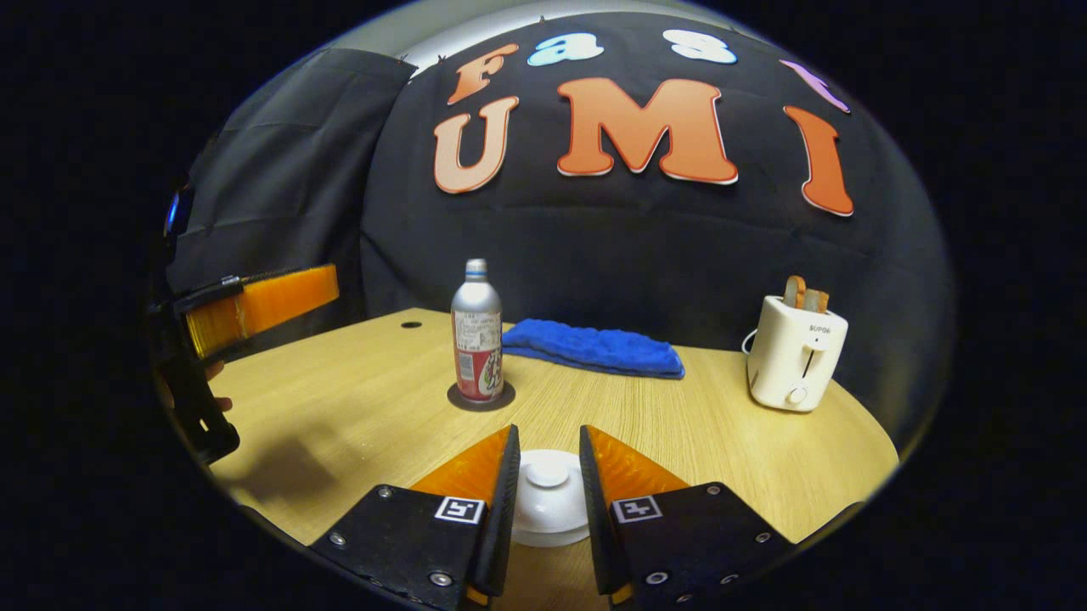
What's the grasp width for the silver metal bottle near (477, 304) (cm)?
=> roughly 5.8 cm
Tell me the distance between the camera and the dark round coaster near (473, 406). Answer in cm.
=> That's 32.6 cm.
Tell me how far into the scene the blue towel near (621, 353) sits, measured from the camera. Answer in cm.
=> That's 46.2 cm.
